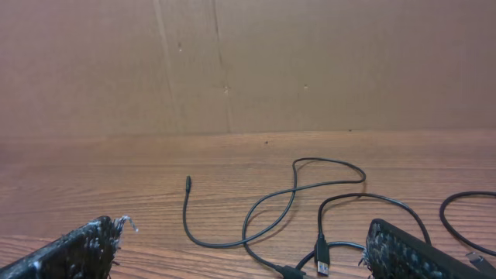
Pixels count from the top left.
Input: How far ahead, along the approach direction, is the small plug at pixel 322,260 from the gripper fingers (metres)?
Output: 0.128 m from the fingertips.
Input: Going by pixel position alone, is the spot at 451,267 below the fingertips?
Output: Yes.
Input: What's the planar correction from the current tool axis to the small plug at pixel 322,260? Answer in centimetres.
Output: Move the gripper 8.6 cm right and 17.0 cm down.
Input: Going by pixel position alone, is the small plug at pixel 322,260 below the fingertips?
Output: Yes.
